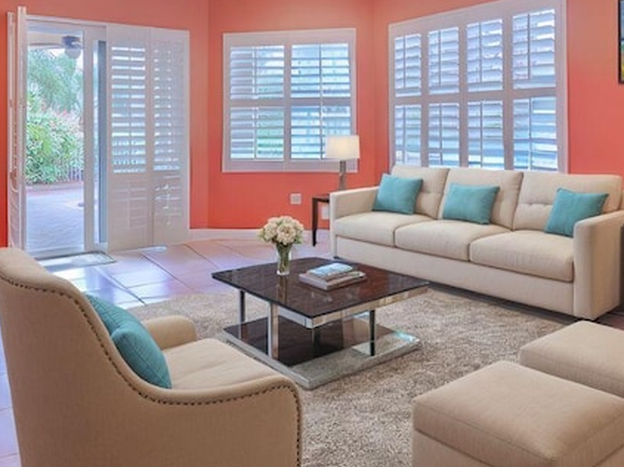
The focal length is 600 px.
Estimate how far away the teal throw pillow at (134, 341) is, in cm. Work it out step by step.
Edges: (102, 299), (164, 388)
Actual size ≈ 31.8 cm
Size in the image = √((164 − 102)² + (388 − 299)²) = 108 px
Depth = focal length × actual size / size in the image = 600 × 31.8 / 108 = 176.7 cm
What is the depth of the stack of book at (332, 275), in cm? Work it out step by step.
Edges: (299, 278), (365, 275)
Actual size ≈ 39.3 cm
Size in the image = √((365 − 299)² + (278 − 275)²) = 66 px
Depth = focal length × actual size / size in the image = 600 × 39.3 / 66 = 357.3 cm
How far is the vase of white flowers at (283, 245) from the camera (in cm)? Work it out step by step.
Edges: (281, 216), (281, 275)
Actual size ≈ 35.5 cm
Size in the image = 275 − 216 = 59 px
Depth = focal length × actual size / size in the image = 600 × 35.5 / 59 = 361.0 cm
